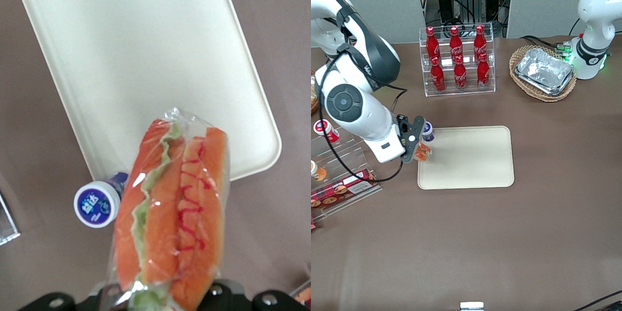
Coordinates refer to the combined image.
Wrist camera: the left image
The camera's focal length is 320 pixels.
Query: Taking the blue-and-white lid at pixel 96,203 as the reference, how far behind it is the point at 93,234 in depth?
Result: About 4.3 in further away.
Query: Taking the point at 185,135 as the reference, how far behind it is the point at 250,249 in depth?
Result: About 9.6 in further away.
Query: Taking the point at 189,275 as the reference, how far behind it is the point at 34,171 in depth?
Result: About 15.6 in further away.
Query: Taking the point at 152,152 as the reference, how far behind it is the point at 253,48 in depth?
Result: About 8.4 in further away.
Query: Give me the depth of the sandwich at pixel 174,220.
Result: The depth is 5.4 in.
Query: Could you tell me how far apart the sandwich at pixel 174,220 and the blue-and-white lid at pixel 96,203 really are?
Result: approx 10.5 in
